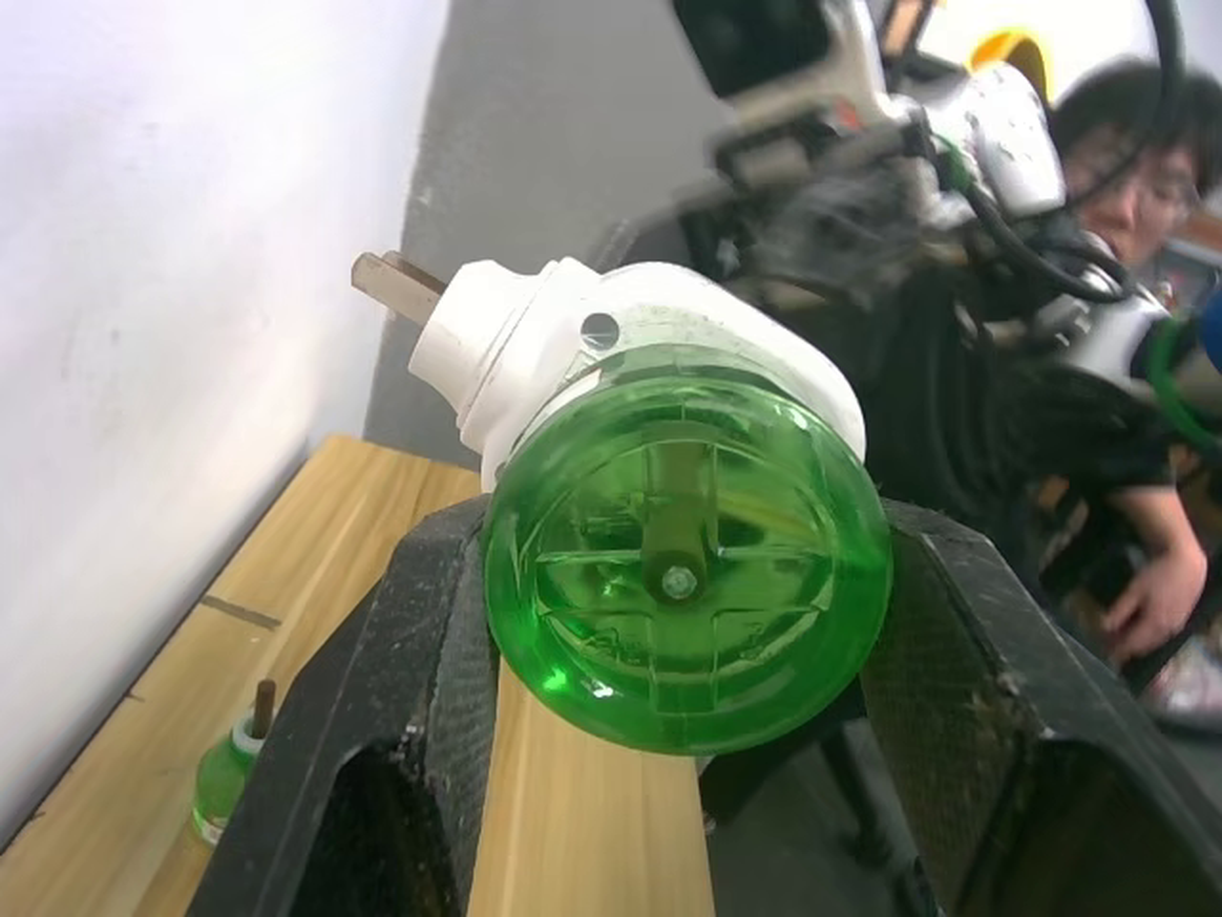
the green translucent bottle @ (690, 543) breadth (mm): 43
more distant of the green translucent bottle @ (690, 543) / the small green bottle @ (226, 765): small green bottle
